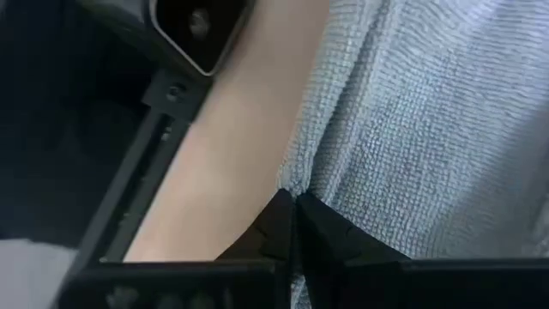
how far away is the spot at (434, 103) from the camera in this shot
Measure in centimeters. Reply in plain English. Measured from the camera, the spot at (434, 103) is 11 cm away.
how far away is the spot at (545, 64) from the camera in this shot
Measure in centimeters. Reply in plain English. Measured from the camera, the spot at (545, 64) is 10 cm away.
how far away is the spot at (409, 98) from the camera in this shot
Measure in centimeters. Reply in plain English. Measured from the camera, the spot at (409, 98) is 11 cm away.
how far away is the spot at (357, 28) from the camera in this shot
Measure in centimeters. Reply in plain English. Measured from the camera, the spot at (357, 28) is 10 cm away.
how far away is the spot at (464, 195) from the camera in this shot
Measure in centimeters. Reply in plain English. Measured from the camera, the spot at (464, 195) is 11 cm away.
